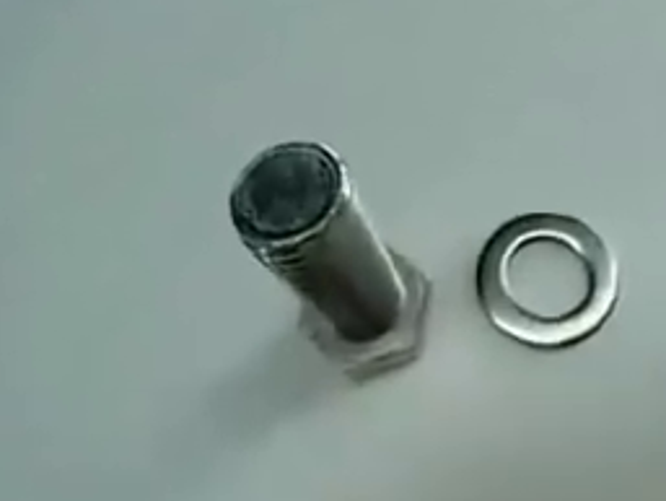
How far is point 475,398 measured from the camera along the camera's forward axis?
13.0cm

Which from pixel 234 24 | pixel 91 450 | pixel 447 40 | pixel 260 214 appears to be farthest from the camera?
pixel 234 24

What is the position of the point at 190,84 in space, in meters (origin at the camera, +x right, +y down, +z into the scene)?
(-0.056, -0.063, 0.197)

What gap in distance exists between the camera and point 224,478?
5.48 inches

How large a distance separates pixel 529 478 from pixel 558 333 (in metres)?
0.037

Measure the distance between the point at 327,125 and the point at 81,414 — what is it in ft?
0.391

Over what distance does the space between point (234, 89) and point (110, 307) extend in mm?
84

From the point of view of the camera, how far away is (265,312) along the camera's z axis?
154 millimetres

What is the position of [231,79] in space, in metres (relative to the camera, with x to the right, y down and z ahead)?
(-0.039, -0.062, 0.192)

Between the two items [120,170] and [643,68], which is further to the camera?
[120,170]

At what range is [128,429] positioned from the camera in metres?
0.152

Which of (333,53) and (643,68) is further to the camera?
(333,53)

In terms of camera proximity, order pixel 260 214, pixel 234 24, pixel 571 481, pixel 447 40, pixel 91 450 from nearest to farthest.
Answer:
pixel 260 214, pixel 571 481, pixel 91 450, pixel 447 40, pixel 234 24

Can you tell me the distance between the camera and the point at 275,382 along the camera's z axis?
0.476ft

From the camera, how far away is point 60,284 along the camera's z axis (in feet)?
0.591

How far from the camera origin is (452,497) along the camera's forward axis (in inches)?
4.81

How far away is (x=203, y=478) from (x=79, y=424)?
5.1cm

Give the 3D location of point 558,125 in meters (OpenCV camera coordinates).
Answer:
(0.065, -0.039, 0.153)

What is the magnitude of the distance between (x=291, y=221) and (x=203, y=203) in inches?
3.84

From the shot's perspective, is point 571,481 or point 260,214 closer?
point 260,214

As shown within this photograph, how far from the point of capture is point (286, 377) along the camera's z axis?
0.145 meters

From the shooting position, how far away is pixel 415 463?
0.128m

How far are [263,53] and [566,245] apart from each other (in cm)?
12.7
